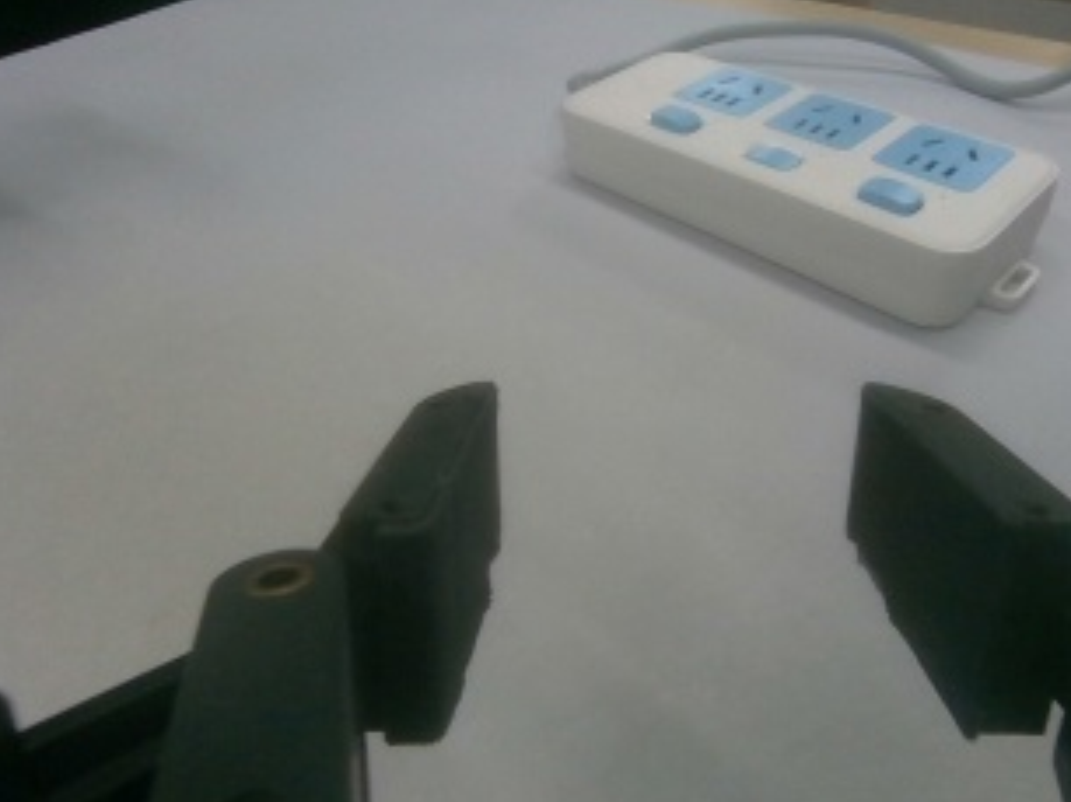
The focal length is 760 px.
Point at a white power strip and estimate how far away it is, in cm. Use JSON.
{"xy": [880, 201], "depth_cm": 22.2}
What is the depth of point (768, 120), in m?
0.265
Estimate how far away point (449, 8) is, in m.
0.452
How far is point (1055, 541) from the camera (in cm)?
6.9
